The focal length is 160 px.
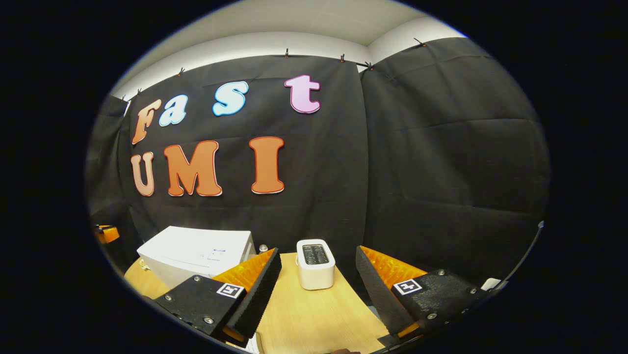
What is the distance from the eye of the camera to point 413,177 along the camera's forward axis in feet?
2.09

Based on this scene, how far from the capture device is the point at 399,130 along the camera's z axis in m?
0.68

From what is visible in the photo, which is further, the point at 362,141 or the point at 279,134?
the point at 362,141

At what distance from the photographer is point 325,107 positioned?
2.521ft

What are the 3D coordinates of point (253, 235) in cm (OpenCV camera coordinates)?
(-32.5, 33.5, 75.3)

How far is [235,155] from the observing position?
68.2 centimetres

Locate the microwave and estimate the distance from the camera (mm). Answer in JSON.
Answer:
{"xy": [196, 250], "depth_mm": 361}

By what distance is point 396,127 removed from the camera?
0.70 metres

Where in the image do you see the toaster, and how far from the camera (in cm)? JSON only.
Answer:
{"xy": [315, 262], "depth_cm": 48.7}

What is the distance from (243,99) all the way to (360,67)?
0.84 metres

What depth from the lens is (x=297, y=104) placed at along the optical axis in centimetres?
72.7

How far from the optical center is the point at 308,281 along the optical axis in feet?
1.52

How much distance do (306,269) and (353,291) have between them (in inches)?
9.42

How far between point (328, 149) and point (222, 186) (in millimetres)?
585

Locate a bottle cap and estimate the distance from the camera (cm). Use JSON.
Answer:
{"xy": [263, 248], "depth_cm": 52.0}

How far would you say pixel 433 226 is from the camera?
0.53 m

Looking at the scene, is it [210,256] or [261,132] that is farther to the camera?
[261,132]

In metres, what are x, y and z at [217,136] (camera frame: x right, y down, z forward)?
(-0.478, -0.245, 0.638)

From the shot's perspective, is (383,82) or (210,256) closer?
(210,256)

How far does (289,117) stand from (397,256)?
3.380 feet
